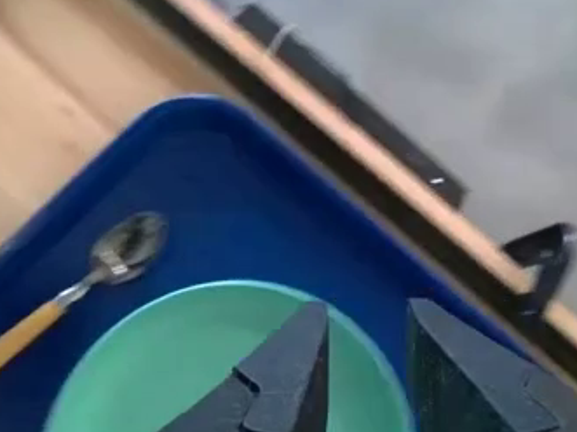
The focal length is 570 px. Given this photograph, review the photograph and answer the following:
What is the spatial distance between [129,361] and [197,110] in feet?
0.664

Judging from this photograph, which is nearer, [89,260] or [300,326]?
[300,326]

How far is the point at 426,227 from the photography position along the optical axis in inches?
18.13

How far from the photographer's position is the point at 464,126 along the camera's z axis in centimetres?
144.6

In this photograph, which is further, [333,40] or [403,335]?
[333,40]

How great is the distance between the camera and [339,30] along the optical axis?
1486 millimetres

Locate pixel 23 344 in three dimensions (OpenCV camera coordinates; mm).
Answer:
(-193, 94, 421)

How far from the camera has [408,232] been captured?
0.464 m

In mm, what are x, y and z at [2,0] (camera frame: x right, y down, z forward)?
(-242, -183, 494)

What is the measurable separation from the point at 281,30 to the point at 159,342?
63.1cm

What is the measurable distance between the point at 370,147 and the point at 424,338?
0.400 meters

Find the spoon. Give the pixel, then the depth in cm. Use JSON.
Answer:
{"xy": [47, 316], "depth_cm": 42.6}

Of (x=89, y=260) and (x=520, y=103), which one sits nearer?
(x=89, y=260)

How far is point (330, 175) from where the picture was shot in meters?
0.473

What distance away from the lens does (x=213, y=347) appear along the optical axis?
1.399 feet

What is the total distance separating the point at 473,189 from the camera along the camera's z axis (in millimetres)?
1405

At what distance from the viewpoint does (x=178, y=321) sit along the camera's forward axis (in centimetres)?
41.8

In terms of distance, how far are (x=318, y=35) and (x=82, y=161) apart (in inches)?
44.22
